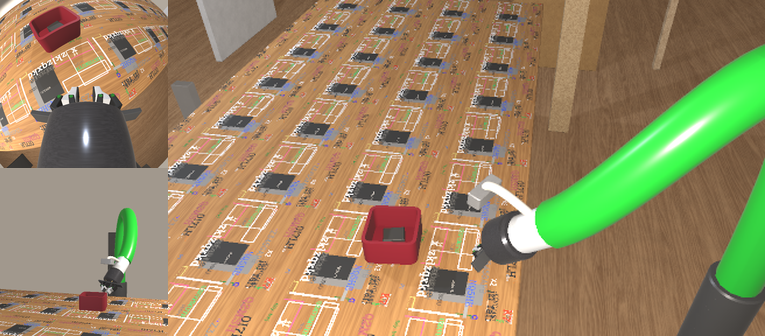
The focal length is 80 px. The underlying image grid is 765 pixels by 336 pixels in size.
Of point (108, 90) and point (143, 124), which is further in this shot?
point (143, 124)

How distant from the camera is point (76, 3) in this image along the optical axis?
182 mm

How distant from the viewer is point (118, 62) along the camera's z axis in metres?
0.155

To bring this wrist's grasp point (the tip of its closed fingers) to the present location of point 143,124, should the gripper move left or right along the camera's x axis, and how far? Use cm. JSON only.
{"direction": "right", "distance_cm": 105.3}

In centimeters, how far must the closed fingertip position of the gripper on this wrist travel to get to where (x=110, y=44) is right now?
12.6

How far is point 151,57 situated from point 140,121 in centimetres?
132.6

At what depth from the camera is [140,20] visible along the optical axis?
0.608 feet

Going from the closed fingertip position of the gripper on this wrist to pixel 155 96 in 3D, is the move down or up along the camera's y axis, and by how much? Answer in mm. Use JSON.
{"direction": "down", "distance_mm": 223}

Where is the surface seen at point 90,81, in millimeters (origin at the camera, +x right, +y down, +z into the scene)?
(12, -6, 148)

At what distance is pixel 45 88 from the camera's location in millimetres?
143

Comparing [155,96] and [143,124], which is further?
[155,96]

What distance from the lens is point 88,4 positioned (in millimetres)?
182

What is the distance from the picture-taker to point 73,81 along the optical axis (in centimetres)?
14.7

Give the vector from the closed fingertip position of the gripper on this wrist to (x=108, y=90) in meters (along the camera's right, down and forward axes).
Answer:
(0.046, 0.002, 0.032)

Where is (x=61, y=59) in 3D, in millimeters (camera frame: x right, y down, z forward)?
(-46, -49, 151)

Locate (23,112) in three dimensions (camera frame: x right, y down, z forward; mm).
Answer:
(-136, 65, 134)

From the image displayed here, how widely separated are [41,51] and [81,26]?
0.389 feet

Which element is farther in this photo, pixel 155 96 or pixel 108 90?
pixel 155 96

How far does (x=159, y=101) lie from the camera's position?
1048 mm

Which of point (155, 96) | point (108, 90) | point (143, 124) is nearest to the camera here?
point (108, 90)

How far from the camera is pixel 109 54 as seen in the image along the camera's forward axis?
15.6 centimetres

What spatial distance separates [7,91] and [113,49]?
286 millimetres

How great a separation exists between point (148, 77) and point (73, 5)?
32.8 cm

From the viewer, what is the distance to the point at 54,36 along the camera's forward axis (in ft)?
0.383

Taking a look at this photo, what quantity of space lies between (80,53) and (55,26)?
0.092 m

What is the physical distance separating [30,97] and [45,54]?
0.099 m

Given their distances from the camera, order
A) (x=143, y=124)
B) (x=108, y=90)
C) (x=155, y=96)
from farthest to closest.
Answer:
(x=155, y=96) > (x=143, y=124) > (x=108, y=90)
